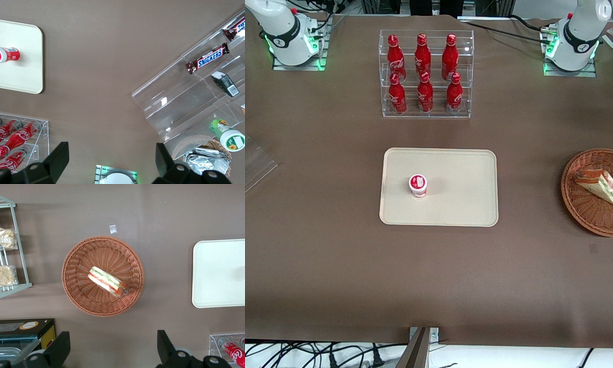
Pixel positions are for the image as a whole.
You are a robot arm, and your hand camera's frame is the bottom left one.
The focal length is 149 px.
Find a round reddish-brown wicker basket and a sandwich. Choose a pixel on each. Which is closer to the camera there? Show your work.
Round reddish-brown wicker basket: pixel (77, 287), depth ≈ 57.6 cm
Sandwich: pixel (107, 281), depth ≈ 48.9 cm
Depths: 48.9 < 57.6
Closer to the camera: sandwich
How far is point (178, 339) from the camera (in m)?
0.628
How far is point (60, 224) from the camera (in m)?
0.558
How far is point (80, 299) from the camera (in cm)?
56.6
